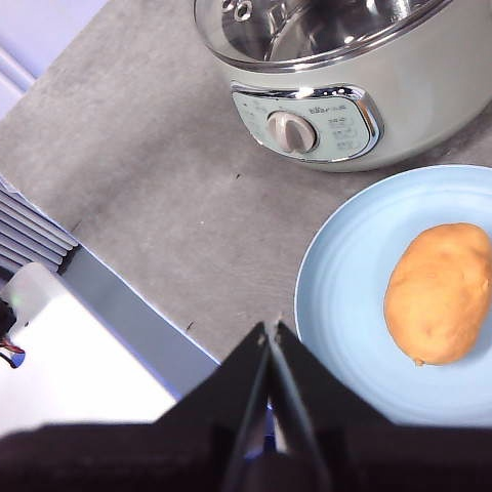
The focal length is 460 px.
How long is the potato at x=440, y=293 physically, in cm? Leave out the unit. 9.5
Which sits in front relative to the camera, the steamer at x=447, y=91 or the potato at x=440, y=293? potato
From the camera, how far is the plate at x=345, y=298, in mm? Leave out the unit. 355
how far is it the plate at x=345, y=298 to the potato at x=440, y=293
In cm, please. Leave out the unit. 9.2
